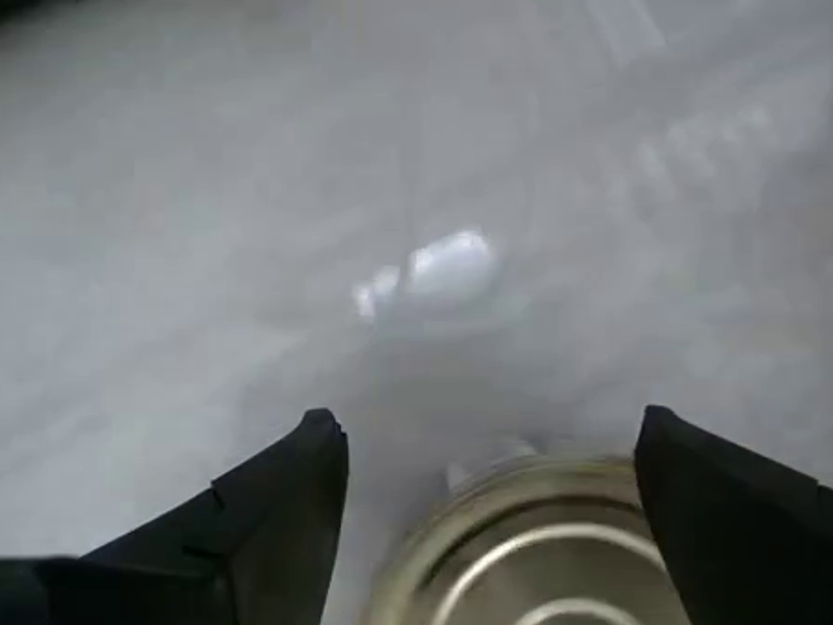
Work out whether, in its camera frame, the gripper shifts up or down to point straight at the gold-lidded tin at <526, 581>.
down

